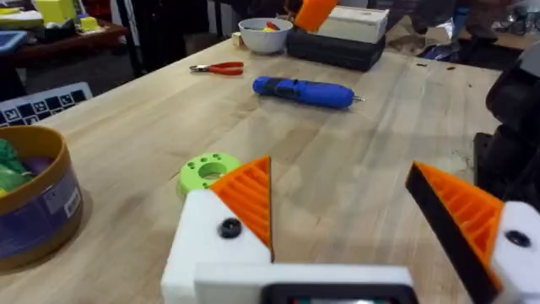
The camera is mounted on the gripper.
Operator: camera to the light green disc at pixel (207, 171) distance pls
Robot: 43.6cm or so.
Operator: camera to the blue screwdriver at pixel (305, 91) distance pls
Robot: 60.6cm or so.
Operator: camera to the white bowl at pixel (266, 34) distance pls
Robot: 80.4cm or so.
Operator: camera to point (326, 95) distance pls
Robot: 59.3cm or so.
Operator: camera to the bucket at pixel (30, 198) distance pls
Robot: 28.5cm or so.
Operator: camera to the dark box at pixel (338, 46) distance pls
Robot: 77.6cm or so.
